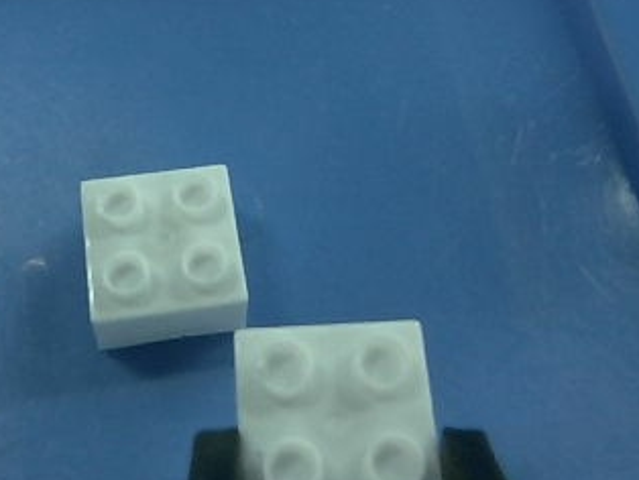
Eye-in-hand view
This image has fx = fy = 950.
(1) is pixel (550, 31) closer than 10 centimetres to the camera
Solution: no
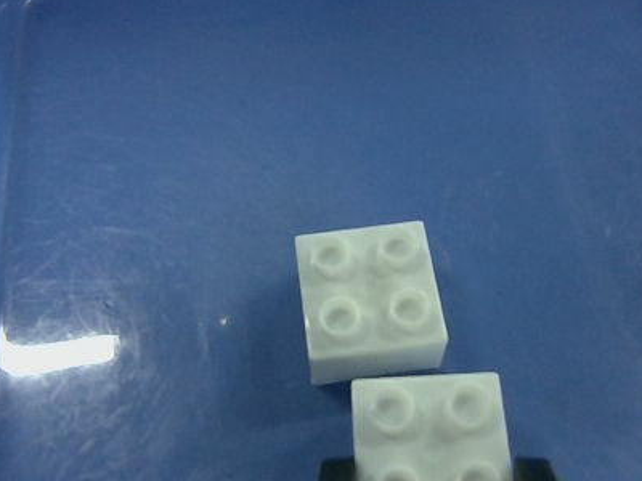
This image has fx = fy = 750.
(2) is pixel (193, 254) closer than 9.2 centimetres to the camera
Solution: no
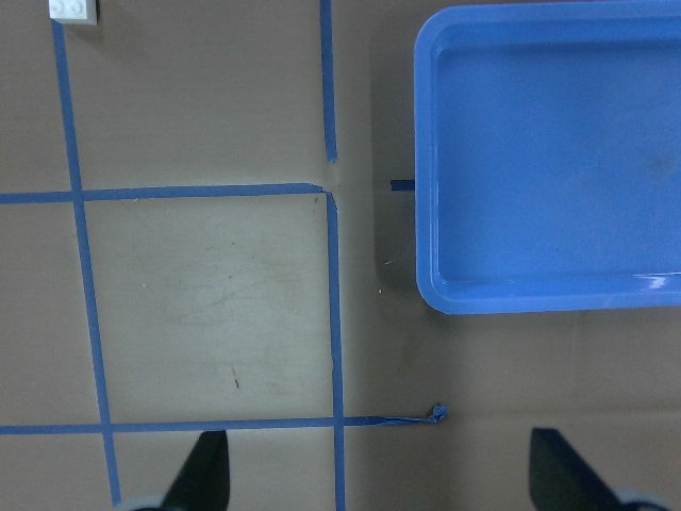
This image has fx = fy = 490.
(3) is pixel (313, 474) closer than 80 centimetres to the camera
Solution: yes
